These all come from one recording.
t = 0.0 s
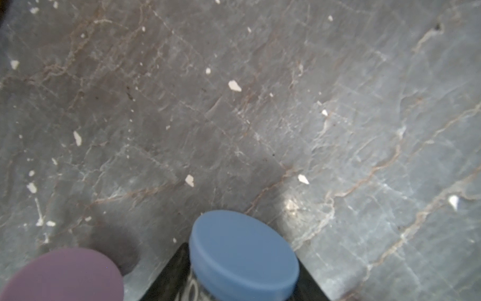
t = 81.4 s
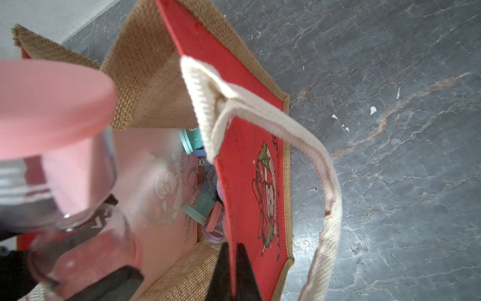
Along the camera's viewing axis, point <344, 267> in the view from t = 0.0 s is 10.0 centimetres out.
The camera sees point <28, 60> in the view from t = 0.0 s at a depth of 8.7 centimetres.
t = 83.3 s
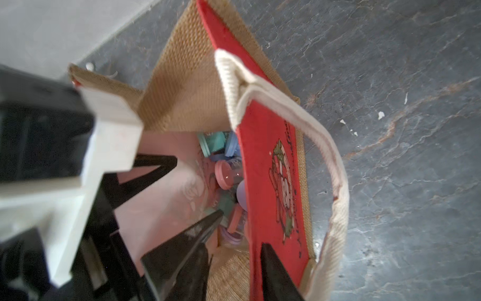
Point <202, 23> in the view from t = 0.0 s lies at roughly 8.6 centimetres from the camera.
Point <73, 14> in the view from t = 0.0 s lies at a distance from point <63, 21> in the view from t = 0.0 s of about 0.6 centimetres.
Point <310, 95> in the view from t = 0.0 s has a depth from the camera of 9.0 centimetres.
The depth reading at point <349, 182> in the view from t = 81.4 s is 26.3 centimetres.
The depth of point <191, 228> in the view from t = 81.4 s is 26.8 centimetres.
